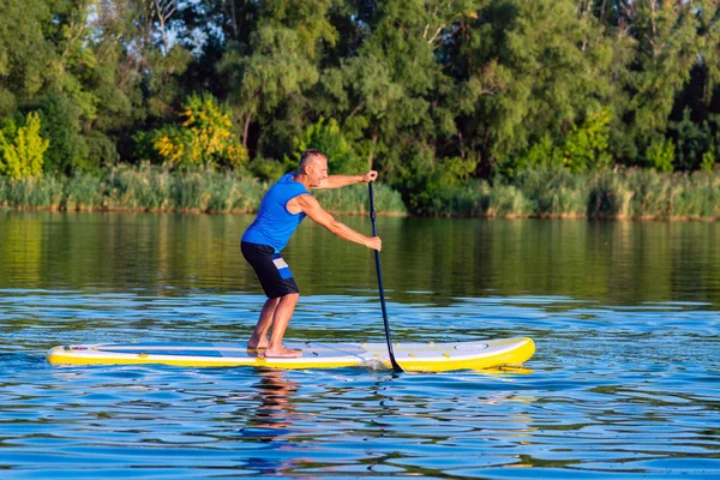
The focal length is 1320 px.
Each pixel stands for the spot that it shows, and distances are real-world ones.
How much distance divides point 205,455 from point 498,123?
6300 centimetres

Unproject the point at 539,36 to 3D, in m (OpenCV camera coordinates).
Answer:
(9.51, -10.78, 70.12)

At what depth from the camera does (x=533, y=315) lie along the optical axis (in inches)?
671

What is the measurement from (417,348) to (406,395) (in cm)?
205

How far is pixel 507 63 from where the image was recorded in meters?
70.4

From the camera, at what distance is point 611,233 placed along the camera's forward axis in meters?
44.8

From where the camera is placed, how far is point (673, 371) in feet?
38.3

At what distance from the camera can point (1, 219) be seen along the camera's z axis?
147 feet

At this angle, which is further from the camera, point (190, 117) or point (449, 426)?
point (190, 117)

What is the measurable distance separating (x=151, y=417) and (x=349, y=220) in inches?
1661

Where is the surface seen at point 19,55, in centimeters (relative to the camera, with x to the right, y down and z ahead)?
(-1609, -871, 6259)

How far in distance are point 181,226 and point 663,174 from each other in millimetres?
29309

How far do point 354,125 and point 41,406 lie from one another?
59.6 metres

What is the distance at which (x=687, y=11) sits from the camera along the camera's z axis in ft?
254

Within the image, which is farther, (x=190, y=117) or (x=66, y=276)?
(x=190, y=117)

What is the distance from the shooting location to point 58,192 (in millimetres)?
56094

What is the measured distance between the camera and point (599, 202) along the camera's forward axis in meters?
60.4

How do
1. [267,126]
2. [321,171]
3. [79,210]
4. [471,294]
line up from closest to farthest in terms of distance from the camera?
[321,171] → [471,294] → [79,210] → [267,126]

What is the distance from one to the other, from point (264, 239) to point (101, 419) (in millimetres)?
3394

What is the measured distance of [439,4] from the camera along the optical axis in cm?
7094

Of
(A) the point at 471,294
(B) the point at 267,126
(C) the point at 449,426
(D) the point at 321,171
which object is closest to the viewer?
(C) the point at 449,426

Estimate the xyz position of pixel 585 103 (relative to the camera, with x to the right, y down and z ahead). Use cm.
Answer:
(1220, -738, 7175)

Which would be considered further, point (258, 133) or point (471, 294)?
point (258, 133)
